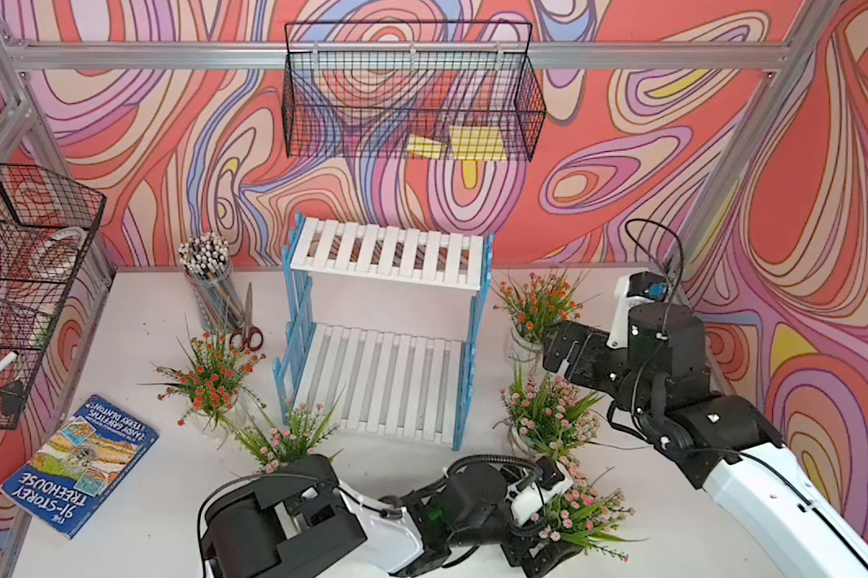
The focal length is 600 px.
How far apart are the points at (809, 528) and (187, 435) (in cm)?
82.2
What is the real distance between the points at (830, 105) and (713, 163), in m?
0.235
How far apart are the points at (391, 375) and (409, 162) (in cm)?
39.3
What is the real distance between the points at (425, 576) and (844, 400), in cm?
63.4
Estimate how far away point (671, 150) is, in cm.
107.7
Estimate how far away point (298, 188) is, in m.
1.125
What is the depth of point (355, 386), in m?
1.024
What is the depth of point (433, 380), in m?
1.035
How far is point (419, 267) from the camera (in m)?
0.850
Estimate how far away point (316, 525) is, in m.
0.558
